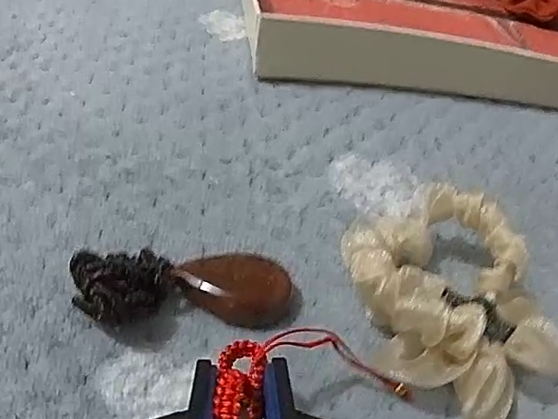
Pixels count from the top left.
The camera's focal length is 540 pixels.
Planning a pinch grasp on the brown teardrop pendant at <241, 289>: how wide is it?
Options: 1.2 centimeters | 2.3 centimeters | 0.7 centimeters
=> 2.3 centimeters
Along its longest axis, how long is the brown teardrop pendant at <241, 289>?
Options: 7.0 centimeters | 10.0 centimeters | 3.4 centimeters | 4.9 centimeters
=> 3.4 centimeters
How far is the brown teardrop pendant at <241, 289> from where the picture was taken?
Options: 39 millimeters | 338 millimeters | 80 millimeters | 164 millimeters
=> 164 millimeters
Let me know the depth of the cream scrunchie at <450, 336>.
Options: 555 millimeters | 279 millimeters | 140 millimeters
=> 140 millimeters
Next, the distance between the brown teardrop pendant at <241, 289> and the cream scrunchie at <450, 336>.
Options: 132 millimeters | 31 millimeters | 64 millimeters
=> 64 millimeters
